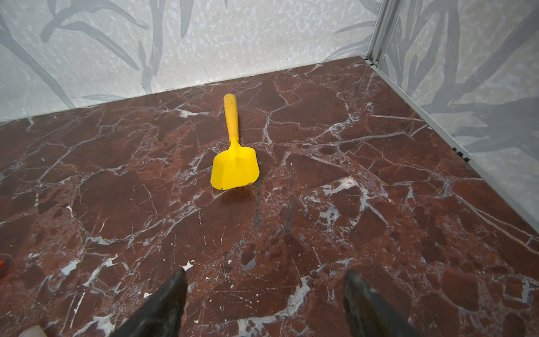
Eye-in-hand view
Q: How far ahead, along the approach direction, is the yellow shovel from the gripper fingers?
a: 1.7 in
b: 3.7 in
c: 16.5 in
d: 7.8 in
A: d
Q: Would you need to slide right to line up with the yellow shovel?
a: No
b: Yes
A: a
